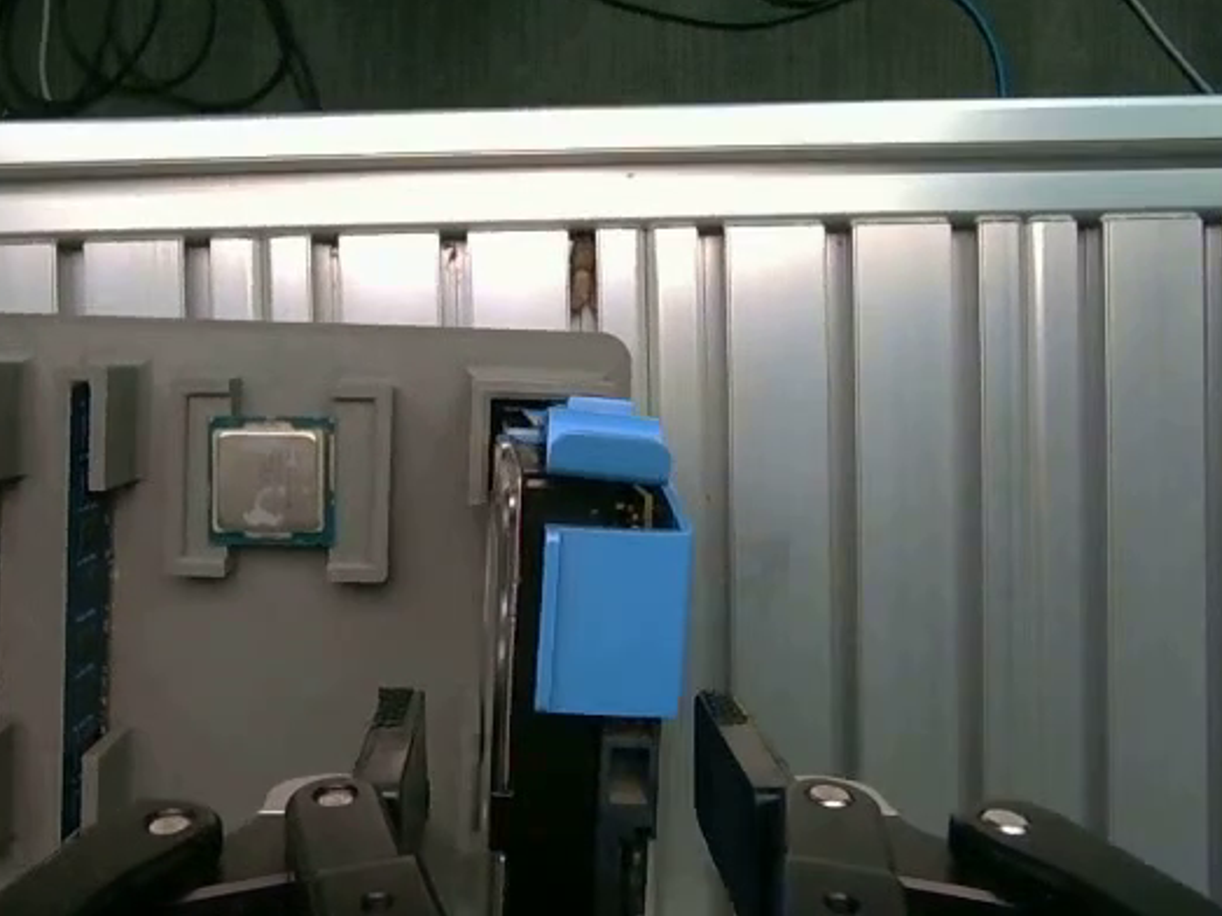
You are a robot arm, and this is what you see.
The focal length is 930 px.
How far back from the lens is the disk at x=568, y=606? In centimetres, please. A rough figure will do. 13
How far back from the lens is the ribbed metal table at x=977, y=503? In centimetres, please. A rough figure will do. 29
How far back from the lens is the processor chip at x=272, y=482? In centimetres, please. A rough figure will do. 27
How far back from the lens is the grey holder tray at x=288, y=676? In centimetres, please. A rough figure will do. 28
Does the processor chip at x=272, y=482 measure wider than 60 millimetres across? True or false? False
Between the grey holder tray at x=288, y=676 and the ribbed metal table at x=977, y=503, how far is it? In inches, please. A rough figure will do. 9
